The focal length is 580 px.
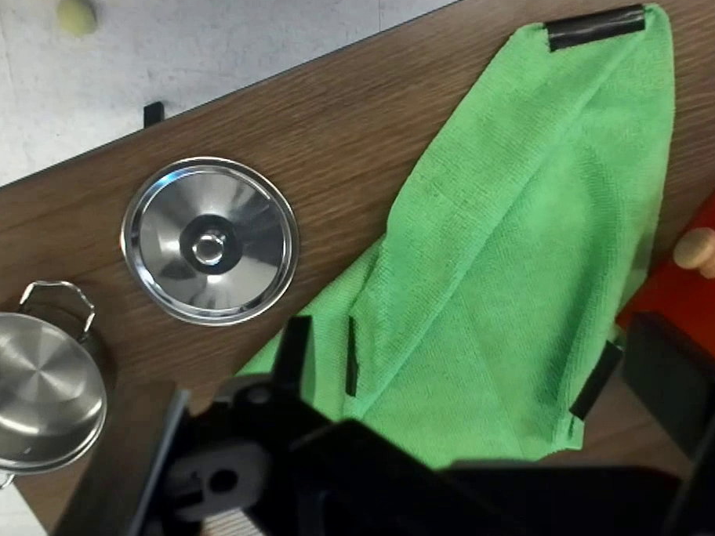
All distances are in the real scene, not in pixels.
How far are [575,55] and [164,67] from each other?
0.870 m

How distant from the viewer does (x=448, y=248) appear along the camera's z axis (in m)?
0.310

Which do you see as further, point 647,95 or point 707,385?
point 647,95

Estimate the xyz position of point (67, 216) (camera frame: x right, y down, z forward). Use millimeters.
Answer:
(-164, -29, 332)

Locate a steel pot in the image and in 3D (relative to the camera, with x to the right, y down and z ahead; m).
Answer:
(16, 392), at (-0.209, 0.076, 0.360)

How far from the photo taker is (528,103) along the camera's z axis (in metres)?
0.297

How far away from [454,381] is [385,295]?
0.069 meters

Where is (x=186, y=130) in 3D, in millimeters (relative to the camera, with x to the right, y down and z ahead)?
(-93, -75, 318)

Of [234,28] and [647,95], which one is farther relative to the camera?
[234,28]

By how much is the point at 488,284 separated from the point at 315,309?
0.100 m

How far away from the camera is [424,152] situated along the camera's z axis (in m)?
0.320

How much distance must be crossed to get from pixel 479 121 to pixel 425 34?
0.177 ft

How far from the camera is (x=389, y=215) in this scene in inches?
12.66

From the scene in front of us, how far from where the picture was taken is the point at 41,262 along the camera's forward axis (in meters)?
0.339

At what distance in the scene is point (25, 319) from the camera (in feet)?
1.095

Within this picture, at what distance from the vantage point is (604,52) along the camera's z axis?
291 mm

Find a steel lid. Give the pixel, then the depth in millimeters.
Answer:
(208, 243), 335 millimeters

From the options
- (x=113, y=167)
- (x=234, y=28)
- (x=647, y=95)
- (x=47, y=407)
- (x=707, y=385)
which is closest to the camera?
(x=707, y=385)

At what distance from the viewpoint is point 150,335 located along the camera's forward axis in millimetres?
354
